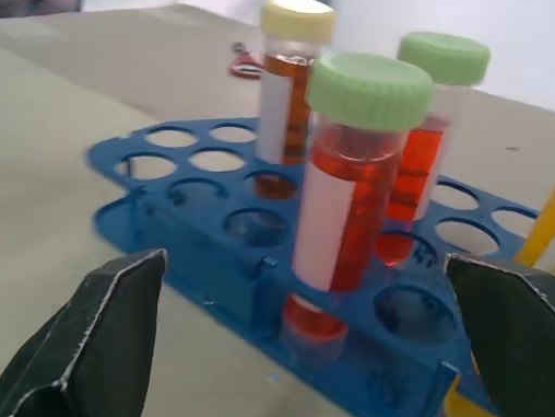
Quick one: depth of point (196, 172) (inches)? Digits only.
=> 8
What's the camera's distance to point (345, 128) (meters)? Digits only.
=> 0.12
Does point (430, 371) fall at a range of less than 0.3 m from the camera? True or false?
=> true
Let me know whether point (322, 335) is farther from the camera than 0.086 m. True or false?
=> true
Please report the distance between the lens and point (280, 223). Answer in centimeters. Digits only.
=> 19
